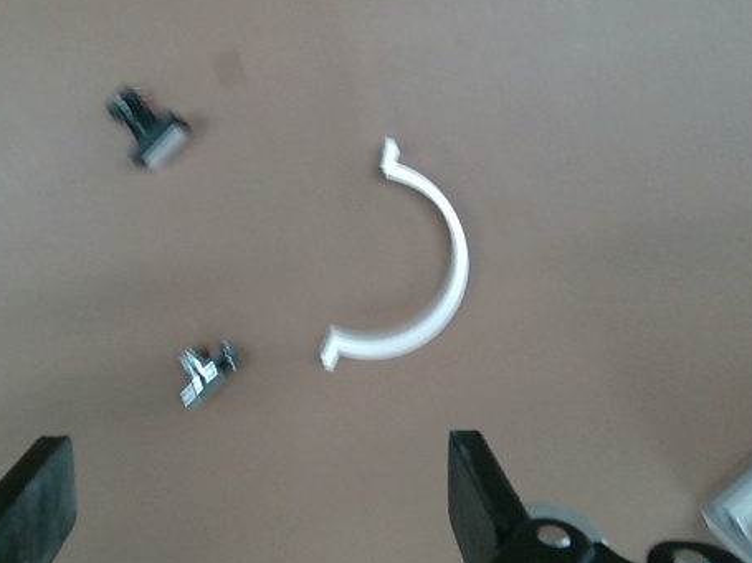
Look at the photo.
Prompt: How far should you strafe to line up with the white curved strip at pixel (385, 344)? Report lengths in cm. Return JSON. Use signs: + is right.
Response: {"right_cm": 7.8}

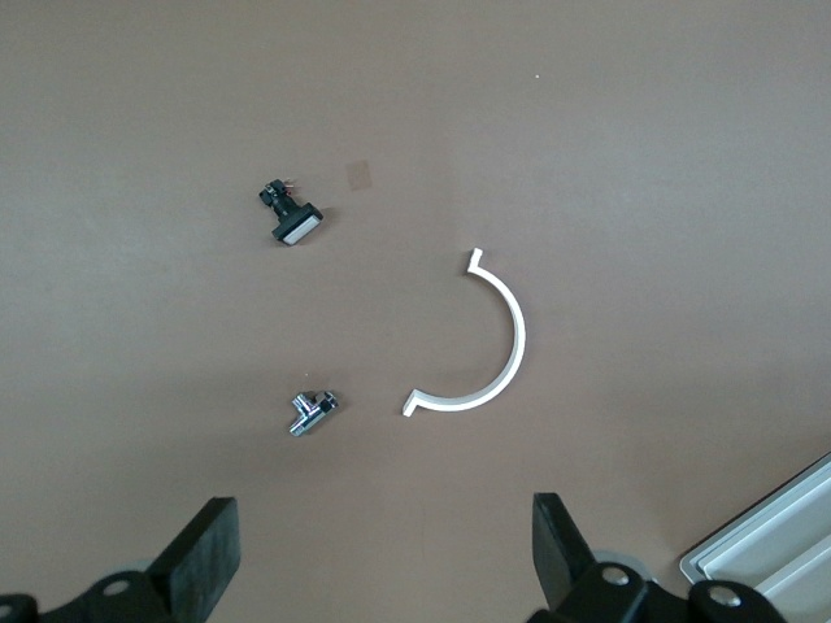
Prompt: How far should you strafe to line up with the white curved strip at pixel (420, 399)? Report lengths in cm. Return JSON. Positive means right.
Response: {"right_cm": 1.0}

